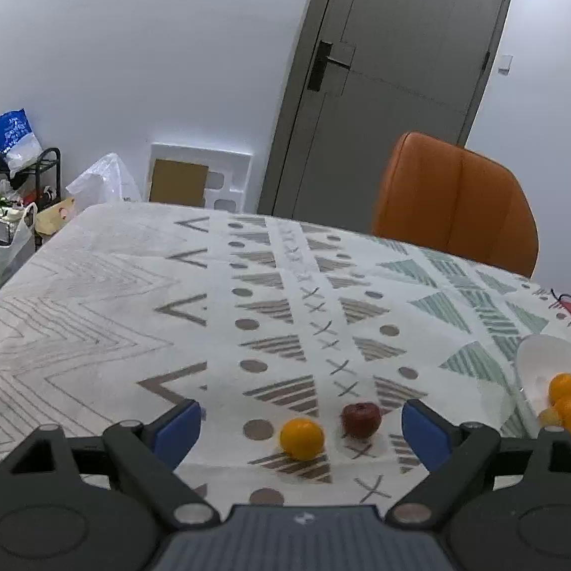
Question: For someone facing the lens head-on, which arm, right or left, could reach the white plate at (x=542, y=356) without crossing their body?
Answer: left

Question: Turning the image 90 degrees counterclockwise, in which half would the white plate at (x=542, y=356) land, bottom or top?
Answer: top

